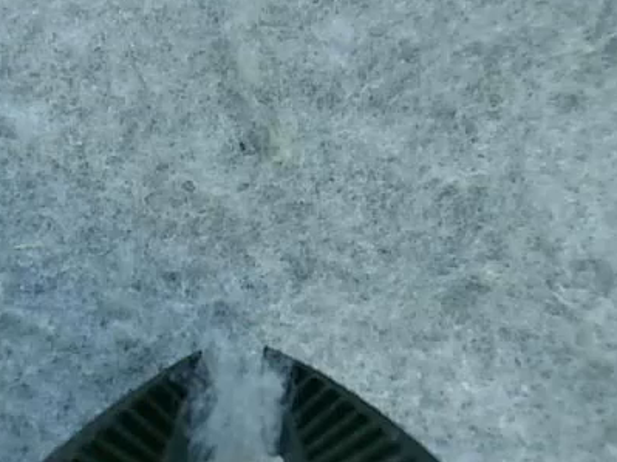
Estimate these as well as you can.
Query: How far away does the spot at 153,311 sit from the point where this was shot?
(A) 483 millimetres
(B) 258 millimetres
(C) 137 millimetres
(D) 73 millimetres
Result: C
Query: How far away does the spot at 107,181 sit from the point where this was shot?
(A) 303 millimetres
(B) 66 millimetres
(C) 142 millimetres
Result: C
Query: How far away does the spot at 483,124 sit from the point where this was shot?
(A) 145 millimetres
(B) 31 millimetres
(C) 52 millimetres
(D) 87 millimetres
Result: A
